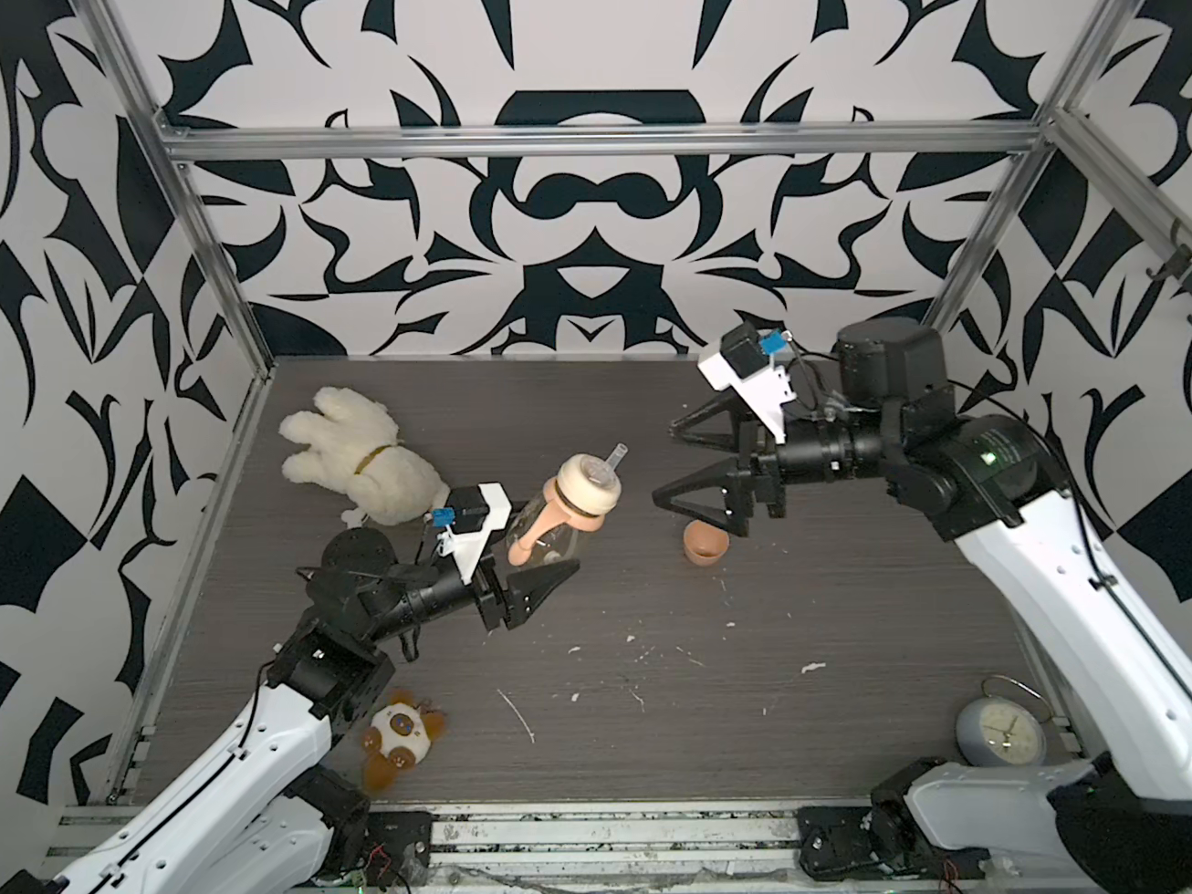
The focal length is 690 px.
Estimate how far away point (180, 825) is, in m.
0.455
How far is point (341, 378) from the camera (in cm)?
125.6
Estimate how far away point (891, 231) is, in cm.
108.3
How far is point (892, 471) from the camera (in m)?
0.494
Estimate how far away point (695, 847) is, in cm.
76.8
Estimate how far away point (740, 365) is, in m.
0.527
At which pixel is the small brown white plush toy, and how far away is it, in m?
(401, 735), 0.805 m
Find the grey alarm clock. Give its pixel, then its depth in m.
(987, 724), 0.806 m
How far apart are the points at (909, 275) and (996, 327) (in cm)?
15.6
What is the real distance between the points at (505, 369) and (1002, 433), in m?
0.903
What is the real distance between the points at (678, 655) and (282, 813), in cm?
49.3
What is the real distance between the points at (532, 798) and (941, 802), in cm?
42.2
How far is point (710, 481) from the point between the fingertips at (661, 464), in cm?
8.1
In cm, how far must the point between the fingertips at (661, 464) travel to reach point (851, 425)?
15.7
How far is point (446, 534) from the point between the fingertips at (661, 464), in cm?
19.4
